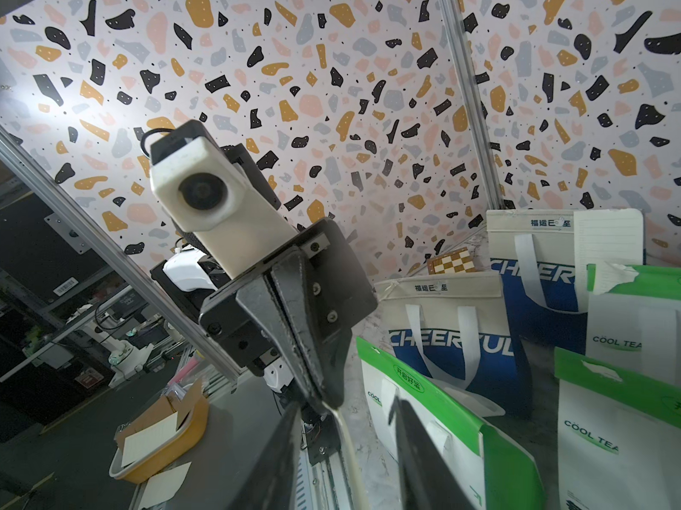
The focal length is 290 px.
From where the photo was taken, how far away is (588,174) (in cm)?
62.2

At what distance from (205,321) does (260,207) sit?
0.069 metres

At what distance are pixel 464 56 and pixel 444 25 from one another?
3.50 inches

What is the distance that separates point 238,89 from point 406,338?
0.655m

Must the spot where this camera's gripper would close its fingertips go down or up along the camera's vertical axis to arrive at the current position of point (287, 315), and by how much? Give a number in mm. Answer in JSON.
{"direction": "up", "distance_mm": 23}

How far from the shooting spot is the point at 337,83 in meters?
0.737

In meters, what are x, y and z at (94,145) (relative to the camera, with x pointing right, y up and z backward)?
(-0.553, 0.230, -0.660)

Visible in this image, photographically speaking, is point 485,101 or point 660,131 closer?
point 660,131

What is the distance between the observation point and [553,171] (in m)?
0.704

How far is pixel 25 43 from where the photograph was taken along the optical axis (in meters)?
0.579

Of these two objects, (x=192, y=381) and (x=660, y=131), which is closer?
(x=660, y=131)

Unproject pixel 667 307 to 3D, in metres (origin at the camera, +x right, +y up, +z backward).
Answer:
(0.339, -0.050, -0.286)

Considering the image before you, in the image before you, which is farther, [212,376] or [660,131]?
[212,376]

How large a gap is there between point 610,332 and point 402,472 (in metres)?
0.384

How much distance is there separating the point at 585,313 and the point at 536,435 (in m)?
0.194

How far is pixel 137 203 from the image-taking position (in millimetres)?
720

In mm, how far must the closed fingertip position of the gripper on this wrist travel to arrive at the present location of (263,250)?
116

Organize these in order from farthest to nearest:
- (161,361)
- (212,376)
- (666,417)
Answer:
(161,361), (212,376), (666,417)

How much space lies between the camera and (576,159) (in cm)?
62.9

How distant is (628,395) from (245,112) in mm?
810

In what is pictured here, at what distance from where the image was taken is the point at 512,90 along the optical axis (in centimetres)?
68.6

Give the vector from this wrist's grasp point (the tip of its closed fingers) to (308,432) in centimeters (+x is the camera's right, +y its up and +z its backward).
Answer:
(-7.3, -31.2, -53.5)

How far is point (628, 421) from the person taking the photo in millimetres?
233

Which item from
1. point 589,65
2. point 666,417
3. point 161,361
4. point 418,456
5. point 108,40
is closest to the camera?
point 418,456

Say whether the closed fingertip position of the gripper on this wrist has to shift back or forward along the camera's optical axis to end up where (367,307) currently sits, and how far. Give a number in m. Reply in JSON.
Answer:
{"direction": "forward", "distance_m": 0.100}

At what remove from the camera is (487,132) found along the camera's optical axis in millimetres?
838

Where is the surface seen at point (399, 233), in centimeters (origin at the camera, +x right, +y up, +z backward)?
(19.2, 6.5, -92.4)
